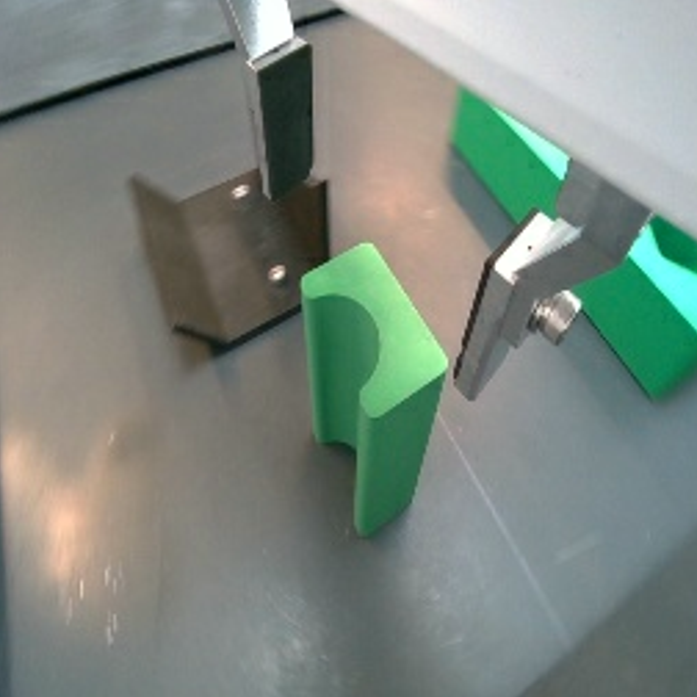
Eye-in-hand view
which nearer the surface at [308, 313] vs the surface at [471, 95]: The surface at [308, 313]
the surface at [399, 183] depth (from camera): 365 mm
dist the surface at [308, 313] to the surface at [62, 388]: 191 mm
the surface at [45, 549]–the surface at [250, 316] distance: 152 mm
